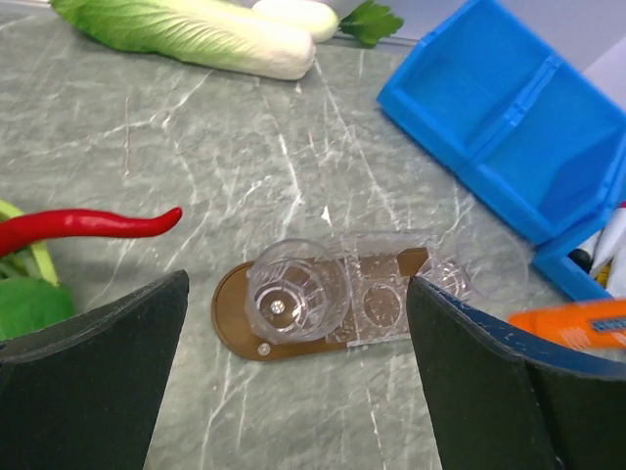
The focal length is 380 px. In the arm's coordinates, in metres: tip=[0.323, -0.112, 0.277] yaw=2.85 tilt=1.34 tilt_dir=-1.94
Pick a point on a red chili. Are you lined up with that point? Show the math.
Red chili: pixel (26, 229)
Spot straight below the gripper: (225, 364)
Error right in the picture ≈ -0.161 m
Error up in the picture ≈ 0.072 m
Picture right, in the arm's axes = (cos(yaw), sin(yaw)) = (cos(2.85), sin(2.85)) = (-0.958, 0.287)
Picture up, in the arm's axes = (-sin(yaw), cos(yaw)) = (-0.287, -0.958)
Move = error right · picture right + error up · picture up = -0.161 · (-0.958, 0.287) + 0.072 · (-0.287, -0.958) = (0.134, -0.115) m
Target = tip + move = (0.323, -0.112) + (0.134, -0.115) = (0.457, -0.227) m
Distance to move = √(0.134² + (-0.115)²) = 0.177 m
Lined up (within 0.02 m)? 0.177 ≥ 0.02, so no
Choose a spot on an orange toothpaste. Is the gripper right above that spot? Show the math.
Orange toothpaste: pixel (588, 325)
Spot straight below the gripper: (225, 364)
Error right in the picture ≈ 0.204 m
Error up in the picture ≈ 0.007 m
Picture right, in the arm's axes = (cos(yaw), sin(yaw)) = (cos(2.85), sin(2.85)) = (-0.958, 0.287)
Picture up, in the arm's axes = (-sin(yaw), cos(yaw)) = (-0.287, -0.958)
Move = error right · picture right + error up · picture up = 0.204 · (-0.958, 0.287) + 0.007 · (-0.287, -0.958) = (-0.197, 0.052) m
Target = tip + move = (0.323, -0.112) + (-0.197, 0.052) = (0.126, -0.060) m
Distance to move = √((-0.197)² + 0.052²) = 0.204 m
Lined up (within 0.02 m)? 0.204 ≥ 0.02, so no
